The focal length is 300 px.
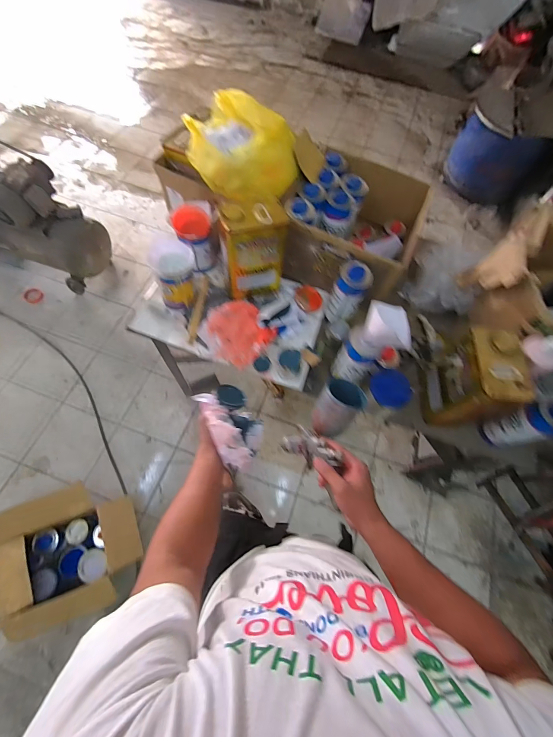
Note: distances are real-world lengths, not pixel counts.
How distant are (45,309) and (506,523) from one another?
2560mm

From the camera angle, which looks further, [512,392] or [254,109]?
[254,109]

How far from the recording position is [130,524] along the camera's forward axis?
1.06 m

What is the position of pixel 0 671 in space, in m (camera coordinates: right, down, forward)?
(-0.928, 1.020, 1.012)

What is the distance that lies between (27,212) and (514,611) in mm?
2655

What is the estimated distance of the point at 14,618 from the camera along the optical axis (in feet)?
2.96

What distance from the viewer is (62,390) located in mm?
1455

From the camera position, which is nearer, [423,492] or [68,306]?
[423,492]

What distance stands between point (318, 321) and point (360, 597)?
715 mm

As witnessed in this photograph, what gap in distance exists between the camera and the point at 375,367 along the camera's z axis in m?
0.80

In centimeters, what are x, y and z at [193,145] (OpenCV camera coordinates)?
(-20.1, -54.0, 72.8)

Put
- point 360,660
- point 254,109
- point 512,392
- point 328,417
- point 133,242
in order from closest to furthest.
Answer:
point 360,660, point 328,417, point 512,392, point 254,109, point 133,242

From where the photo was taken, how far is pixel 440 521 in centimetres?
136.7

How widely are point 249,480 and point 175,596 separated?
1087 millimetres

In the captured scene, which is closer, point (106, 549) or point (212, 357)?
point (212, 357)

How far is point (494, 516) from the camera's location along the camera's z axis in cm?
142.1

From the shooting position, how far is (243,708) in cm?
19.9

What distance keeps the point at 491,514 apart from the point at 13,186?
2.55 m

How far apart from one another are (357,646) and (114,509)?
1.03m

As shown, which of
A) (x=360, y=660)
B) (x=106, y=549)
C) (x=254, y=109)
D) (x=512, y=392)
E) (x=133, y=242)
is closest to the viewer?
(x=360, y=660)

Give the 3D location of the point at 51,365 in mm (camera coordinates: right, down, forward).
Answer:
(-1118, -14, 1497)

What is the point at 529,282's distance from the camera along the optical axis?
68.5 centimetres

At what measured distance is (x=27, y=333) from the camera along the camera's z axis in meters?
1.58
